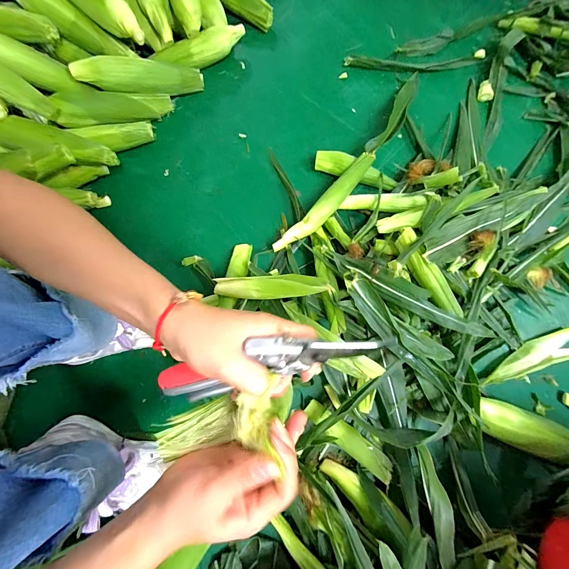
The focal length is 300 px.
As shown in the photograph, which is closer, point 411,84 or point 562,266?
point 562,266

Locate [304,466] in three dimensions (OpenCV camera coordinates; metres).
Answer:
(0.031, 0.284, 0.465)

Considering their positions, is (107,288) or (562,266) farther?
(562,266)

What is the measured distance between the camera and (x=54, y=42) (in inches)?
21.21

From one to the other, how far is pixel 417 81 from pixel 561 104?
0.29m

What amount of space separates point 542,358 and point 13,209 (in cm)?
73.1

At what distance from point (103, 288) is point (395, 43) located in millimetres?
778

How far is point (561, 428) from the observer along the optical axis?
44.5 centimetres

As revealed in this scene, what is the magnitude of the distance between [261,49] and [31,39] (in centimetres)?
42.0

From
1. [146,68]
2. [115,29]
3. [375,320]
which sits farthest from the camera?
[146,68]

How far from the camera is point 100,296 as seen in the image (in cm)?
25.4

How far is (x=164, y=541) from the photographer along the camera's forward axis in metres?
0.22

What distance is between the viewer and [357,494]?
43.4 centimetres

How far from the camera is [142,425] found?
0.50 metres

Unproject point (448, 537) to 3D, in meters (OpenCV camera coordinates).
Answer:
(0.202, 0.312, 0.367)

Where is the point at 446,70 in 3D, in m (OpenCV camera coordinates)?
(0.346, -0.457, 0.634)

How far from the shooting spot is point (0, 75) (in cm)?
47.0

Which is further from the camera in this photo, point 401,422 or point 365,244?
point 365,244

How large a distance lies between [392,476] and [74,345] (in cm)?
48.0

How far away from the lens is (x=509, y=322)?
517 millimetres

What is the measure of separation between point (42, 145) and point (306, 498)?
710 millimetres

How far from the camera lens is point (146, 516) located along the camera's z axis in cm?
22.9

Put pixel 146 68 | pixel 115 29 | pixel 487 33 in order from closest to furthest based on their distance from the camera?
pixel 115 29 → pixel 146 68 → pixel 487 33
